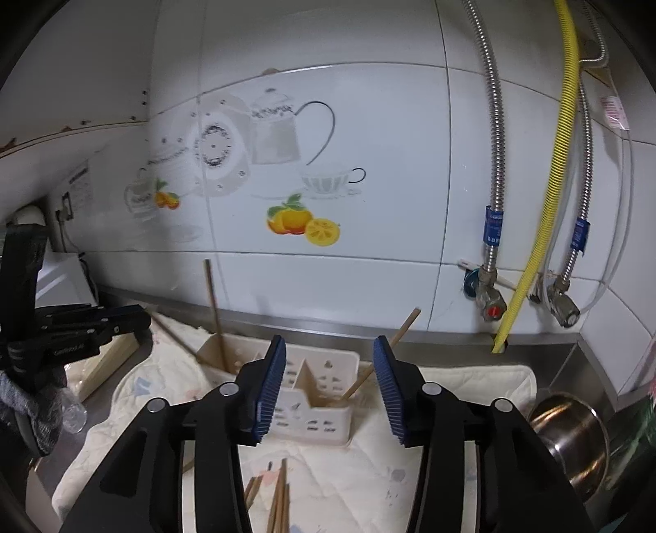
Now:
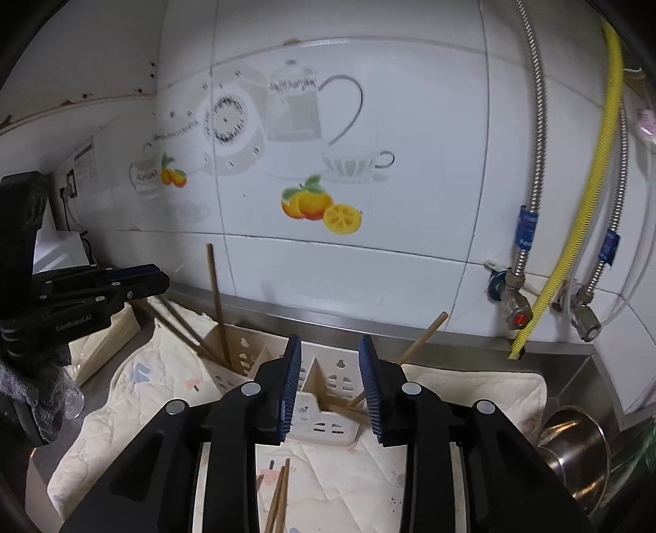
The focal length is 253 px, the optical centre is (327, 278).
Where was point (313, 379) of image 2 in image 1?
[303, 380]
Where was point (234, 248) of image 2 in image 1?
[226, 264]
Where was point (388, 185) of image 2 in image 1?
[361, 198]
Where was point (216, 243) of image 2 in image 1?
[211, 259]
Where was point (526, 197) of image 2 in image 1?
[491, 197]
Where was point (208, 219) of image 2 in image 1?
[201, 239]
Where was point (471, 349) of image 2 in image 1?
[454, 345]
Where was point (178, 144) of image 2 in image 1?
[170, 169]
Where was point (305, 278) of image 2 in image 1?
[292, 288]
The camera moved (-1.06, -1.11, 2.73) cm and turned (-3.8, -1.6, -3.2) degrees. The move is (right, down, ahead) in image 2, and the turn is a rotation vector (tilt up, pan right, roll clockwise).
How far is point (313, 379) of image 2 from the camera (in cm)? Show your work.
In image 1: (303, 380)
Lens distortion: small
Without the rotation = (303, 380) rotated by (3.8, 1.6, 3.2) degrees = (306, 360)
Parallax in y = 360 - 379 = -19 px
Pixels from centre = 360 - 278 = 82 px
Depth = (focal length * move down - pixels from centre * move ahead) / parallax = (253 * (-1.11) - 82 * 2.73) / (-19) = (-280.83 - 223.86) / (-19) = -504.69 / (-19) = 26.6 cm
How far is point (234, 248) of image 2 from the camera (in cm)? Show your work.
In image 1: (226, 264)
Lens distortion: small
Without the rotation = (226, 264) rotated by (3.8, 1.6, 3.2) degrees = (235, 242)
Parallax in y = 242 - 248 = -6 px, too small to triangulate
Depth by eye ~ 35.3 cm
